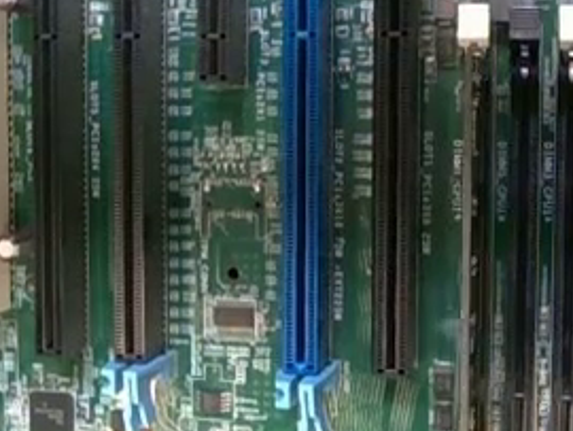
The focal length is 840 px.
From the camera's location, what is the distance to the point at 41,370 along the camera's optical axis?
8.73 inches

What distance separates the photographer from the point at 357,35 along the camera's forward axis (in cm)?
18.9

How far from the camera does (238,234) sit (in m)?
0.203

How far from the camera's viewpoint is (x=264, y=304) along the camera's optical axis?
0.667ft

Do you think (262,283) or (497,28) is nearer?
(497,28)

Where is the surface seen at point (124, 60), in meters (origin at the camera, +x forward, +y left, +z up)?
(0.195, 0.036, 0.035)

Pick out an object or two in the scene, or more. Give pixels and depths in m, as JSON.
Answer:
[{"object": "ram", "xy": [476, 274], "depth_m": 0.185}]

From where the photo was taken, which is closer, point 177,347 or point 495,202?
point 495,202

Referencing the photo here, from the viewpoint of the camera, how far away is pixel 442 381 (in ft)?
0.630

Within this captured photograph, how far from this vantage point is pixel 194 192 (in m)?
0.205

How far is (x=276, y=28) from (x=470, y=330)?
0.082 metres

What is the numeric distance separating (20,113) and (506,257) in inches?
4.86

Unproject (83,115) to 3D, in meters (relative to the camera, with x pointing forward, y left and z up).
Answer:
(0.208, 0.048, 0.024)

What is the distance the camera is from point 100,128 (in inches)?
8.26

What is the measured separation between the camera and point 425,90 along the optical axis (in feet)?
0.610

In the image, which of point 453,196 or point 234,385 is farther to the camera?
point 234,385

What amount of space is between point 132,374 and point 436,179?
0.081 metres
